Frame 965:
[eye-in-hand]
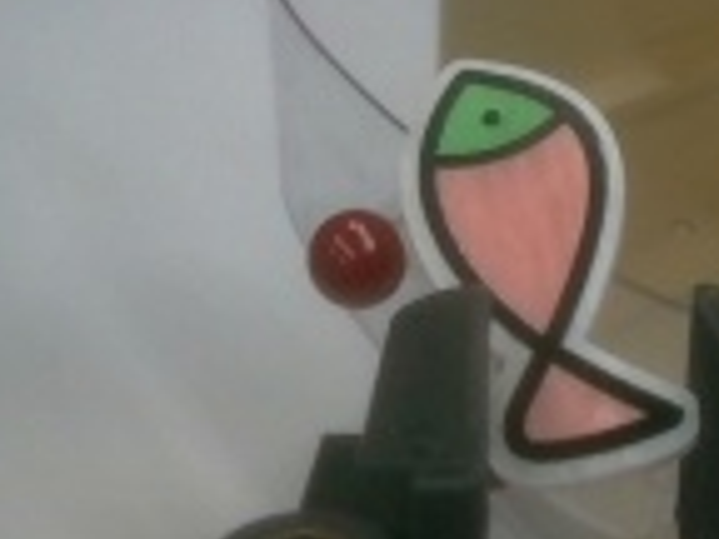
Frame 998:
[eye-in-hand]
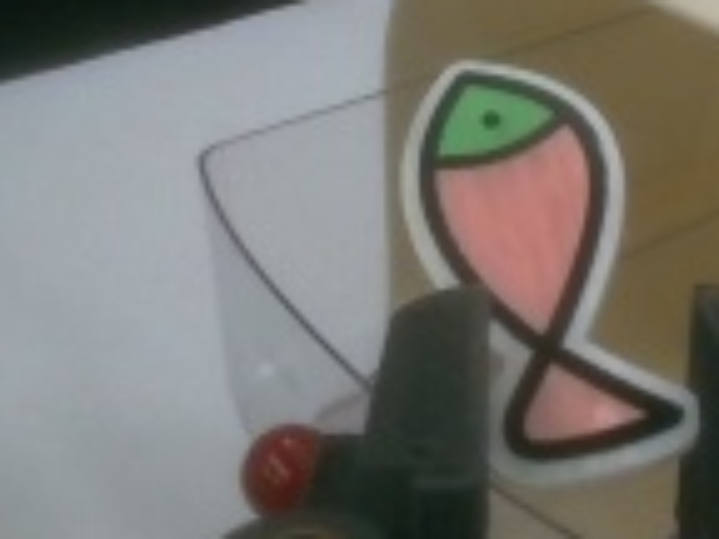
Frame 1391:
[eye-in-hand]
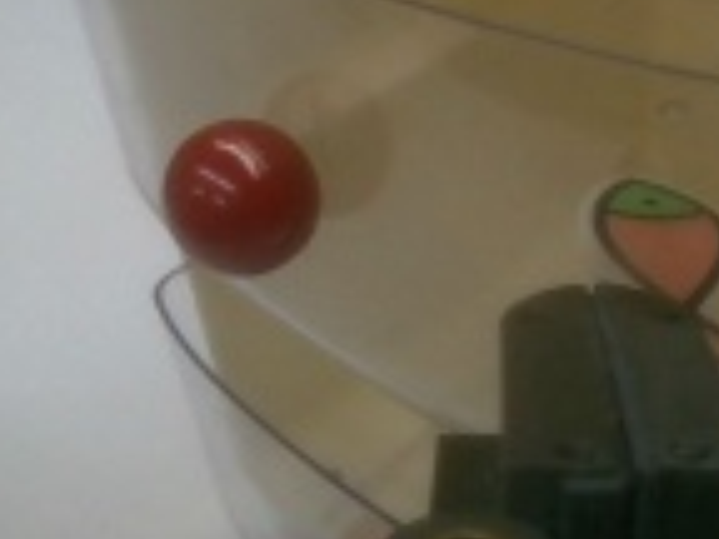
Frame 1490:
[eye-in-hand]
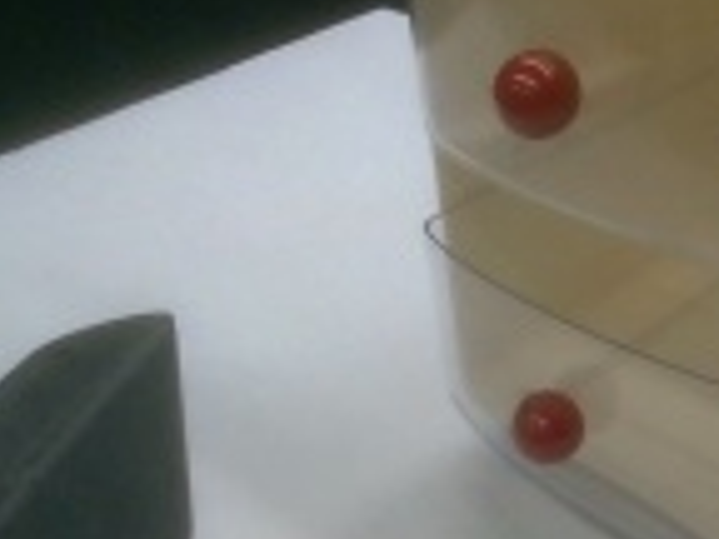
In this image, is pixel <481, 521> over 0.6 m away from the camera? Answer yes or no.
No.
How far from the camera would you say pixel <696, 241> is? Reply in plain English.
About 0.208 m from the camera.
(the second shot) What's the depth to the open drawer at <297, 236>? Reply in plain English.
It's about 0.235 m away.
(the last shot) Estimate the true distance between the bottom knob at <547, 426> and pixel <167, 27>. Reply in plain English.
About 0.472 m.
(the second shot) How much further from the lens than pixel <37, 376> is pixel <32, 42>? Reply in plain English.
Roughly 0.356 m.
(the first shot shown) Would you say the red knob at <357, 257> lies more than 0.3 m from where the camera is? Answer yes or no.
No.
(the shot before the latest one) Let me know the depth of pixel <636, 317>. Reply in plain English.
The camera is 0.091 m from pixel <636, 317>.
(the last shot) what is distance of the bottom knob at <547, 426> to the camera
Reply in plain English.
0.245 m or so.
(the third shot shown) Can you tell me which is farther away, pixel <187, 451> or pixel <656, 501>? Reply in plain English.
Pixel <187, 451>, I'd say.
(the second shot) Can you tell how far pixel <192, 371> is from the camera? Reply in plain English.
0.402 m or so.
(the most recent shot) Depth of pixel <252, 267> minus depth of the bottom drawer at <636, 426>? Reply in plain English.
Pixel <252, 267> is farther by 0.206 m.
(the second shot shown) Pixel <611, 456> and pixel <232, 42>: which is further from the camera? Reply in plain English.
pixel <232, 42>
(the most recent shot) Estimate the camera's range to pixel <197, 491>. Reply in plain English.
The depth is 0.336 m.
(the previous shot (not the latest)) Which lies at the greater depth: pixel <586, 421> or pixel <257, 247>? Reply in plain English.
Pixel <257, 247> is the more distant one.
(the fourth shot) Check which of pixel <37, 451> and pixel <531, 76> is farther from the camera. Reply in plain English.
Pixel <531, 76> is the more distant one.
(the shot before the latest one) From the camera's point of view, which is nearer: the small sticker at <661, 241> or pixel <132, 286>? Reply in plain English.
That would be the small sticker at <661, 241>.
